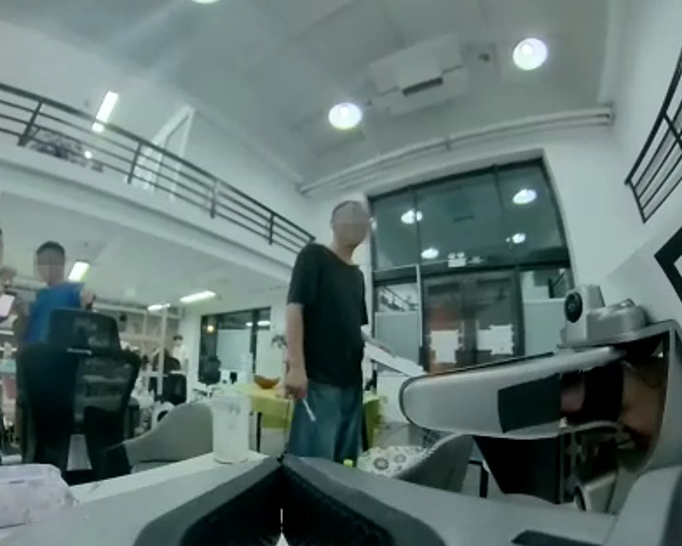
Which of the surface at <161, 473> or the surface at <72, 494> is the shorter distance from the camera?

surface at <72, 494>

Can you tell me whether the surface at <150, 128> or the surface at <40, 232> is closer to the camera?

surface at <40, 232>

How much farther off is the surface at <293, 206> than the surface at <241, 170> in metres? Leave out the unit.

1.22

How far from the camera would you say the surface at <293, 157> is in metres? Leave out the unit.

5.91

What distance separates the surface at <293, 157> from the surface at <40, 232> in metres? Leave out the unit.

5.06

